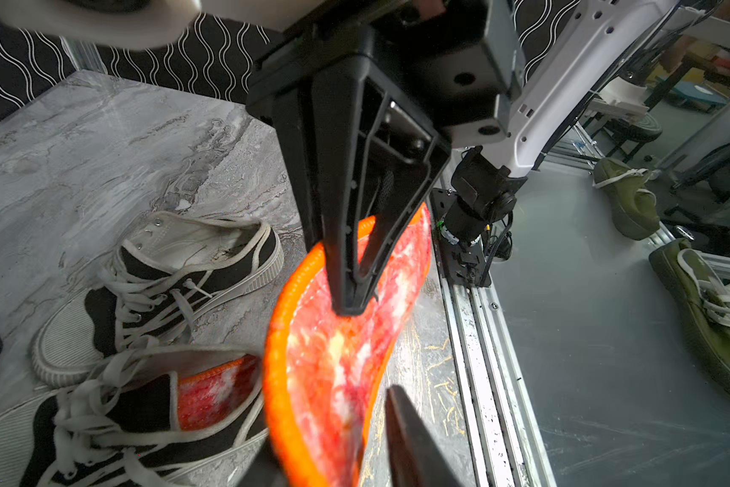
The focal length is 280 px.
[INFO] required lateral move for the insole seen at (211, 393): Left.
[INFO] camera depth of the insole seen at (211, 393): 0.26 meters.
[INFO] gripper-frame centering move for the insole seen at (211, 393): Left by 0.13 meters, then down by 0.15 meters.
